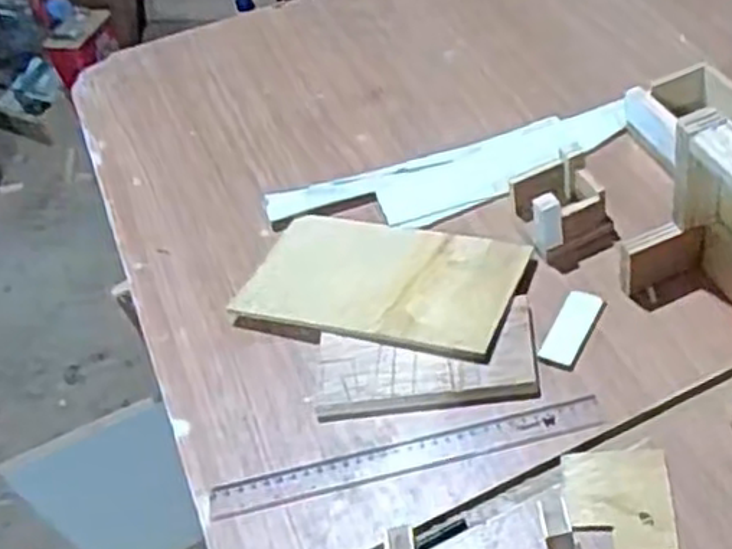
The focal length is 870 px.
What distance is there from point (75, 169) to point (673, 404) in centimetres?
199.5

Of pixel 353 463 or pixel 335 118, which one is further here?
pixel 335 118

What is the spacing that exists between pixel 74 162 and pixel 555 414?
1961 mm

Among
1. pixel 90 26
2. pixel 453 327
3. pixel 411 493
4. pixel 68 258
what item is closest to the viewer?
pixel 411 493

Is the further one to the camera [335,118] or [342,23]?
[342,23]

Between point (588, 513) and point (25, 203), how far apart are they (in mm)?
2070

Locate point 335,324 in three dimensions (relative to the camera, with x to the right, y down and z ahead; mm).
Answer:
(-24, 43, 757)

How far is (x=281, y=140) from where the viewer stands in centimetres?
99.8

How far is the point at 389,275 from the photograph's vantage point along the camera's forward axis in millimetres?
791

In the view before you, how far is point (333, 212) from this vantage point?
88.1 centimetres

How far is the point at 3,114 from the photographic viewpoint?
8.476ft

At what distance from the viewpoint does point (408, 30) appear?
3.573ft

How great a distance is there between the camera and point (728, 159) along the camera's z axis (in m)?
0.602

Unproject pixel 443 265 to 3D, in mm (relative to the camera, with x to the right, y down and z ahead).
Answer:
(70, -8, 785)

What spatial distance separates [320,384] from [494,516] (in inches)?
7.36

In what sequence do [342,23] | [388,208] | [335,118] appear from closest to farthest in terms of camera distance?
1. [388,208]
2. [335,118]
3. [342,23]

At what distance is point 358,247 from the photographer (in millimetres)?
832

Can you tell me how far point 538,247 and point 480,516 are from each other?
26.6 centimetres

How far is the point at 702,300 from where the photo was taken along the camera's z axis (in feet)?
2.332

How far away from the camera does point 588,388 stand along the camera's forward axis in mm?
678

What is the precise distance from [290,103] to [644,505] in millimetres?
606

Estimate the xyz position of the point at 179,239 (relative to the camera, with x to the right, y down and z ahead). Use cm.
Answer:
(-17.8, -3.3, 91.3)

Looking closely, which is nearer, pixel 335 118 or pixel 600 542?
pixel 600 542
